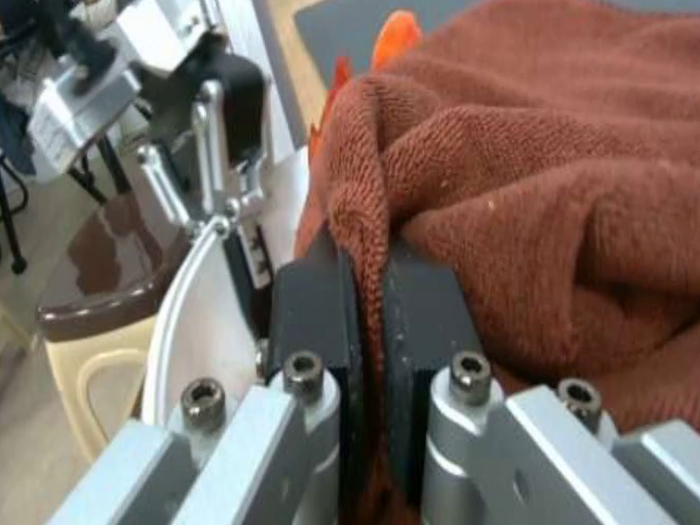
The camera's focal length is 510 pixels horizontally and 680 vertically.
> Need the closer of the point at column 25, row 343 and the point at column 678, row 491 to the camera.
point at column 678, row 491
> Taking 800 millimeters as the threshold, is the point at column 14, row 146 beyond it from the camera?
yep
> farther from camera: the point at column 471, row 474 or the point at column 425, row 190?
point at column 425, row 190
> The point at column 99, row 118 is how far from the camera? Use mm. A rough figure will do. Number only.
219
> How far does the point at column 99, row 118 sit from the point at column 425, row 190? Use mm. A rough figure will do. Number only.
163
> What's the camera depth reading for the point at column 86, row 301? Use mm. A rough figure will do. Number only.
790
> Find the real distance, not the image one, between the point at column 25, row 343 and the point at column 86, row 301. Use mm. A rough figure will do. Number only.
1019
